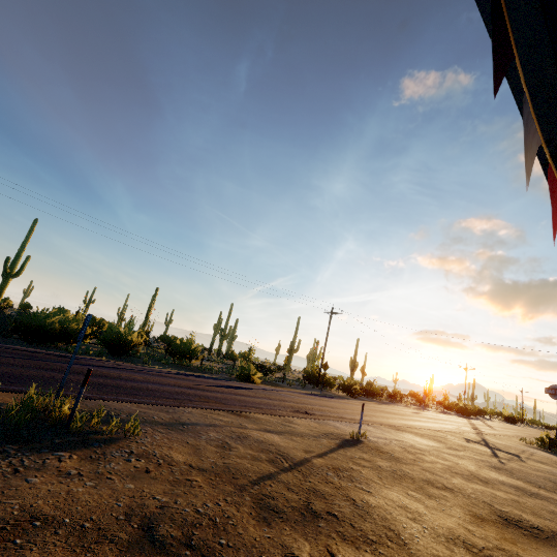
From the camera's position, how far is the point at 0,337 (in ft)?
50.8

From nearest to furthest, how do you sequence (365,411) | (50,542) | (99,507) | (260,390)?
(50,542) < (99,507) < (260,390) < (365,411)

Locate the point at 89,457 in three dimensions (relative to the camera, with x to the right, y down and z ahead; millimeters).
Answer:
(-2586, 2459, 4745)

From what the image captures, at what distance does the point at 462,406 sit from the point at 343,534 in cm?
5519

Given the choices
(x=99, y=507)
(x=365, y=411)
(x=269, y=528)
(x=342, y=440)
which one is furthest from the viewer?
(x=365, y=411)

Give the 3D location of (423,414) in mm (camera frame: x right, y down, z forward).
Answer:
(13042, 12232, 29596)

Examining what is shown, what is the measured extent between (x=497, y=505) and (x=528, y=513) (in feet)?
2.79

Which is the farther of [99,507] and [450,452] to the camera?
[450,452]

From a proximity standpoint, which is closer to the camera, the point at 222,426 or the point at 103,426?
the point at 103,426

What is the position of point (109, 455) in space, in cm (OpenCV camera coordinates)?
(-242, 254, 494)

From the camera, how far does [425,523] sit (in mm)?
5301

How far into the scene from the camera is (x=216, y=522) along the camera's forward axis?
3.85m

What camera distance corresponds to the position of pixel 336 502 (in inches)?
204

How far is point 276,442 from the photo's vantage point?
304 inches

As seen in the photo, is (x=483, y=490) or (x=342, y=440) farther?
(x=342, y=440)

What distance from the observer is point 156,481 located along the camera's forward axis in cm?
457

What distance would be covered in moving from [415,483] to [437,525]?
2241 mm

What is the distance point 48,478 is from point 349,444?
7.71 meters

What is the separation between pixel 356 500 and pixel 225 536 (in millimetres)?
2719

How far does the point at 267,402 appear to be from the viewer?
13.6 metres

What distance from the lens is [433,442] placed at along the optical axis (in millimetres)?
14113

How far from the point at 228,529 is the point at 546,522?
7442 mm

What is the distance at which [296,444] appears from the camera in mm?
8089
